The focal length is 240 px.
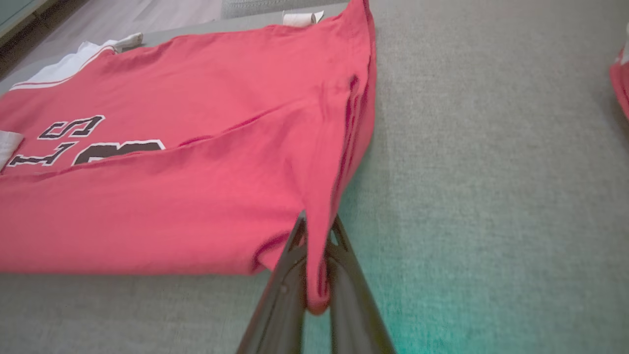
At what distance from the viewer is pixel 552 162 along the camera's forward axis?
12.1 centimetres

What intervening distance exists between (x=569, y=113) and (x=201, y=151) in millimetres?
221

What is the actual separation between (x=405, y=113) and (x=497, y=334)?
0.121 m

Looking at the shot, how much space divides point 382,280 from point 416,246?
0.023 meters

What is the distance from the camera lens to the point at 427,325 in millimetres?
99

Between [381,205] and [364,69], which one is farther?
[364,69]

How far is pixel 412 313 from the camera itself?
0.101m

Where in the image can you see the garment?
[317,266]

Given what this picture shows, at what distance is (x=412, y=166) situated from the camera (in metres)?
0.131

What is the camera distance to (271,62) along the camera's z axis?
197mm

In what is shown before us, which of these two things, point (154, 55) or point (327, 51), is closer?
point (327, 51)

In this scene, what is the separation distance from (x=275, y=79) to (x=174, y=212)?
119mm

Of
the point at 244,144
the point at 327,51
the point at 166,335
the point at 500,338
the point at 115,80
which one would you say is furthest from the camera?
the point at 115,80

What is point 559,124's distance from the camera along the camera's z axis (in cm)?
13.0

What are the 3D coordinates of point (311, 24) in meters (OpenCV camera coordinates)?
(-0.003, -0.159, 0.220)

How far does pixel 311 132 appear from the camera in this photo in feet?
0.438

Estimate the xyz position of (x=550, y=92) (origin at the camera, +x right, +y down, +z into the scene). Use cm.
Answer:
(14.5, -6.4, 14.2)

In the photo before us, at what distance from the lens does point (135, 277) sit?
0.130 metres
